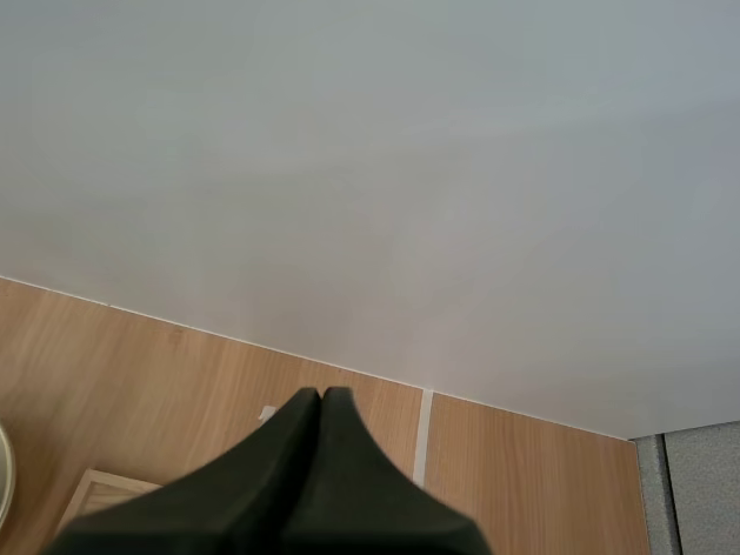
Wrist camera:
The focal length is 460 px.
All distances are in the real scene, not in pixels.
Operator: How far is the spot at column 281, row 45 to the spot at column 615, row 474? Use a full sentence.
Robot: Taking depth into account, the spot at column 281, row 45 and the spot at column 615, row 474 are 0.566 m apart.
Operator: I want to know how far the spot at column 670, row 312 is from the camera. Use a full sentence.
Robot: The spot at column 670, row 312 lies at roughly 0.278 m from the camera.
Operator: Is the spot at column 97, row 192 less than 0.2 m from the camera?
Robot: Nope
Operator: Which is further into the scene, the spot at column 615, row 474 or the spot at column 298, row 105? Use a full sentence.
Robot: Of the spot at column 615, row 474 and the spot at column 298, row 105, the one with the larger depth is the spot at column 615, row 474.
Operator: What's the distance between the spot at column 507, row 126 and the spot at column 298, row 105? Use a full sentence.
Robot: In the real scene, the spot at column 507, row 126 and the spot at column 298, row 105 are separated by 0.086 m, point to point.
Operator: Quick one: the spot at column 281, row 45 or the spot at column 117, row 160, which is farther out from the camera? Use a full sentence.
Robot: Comparing how far the spot at column 117, row 160 and the spot at column 281, row 45 are from the camera, the farther is the spot at column 117, row 160.
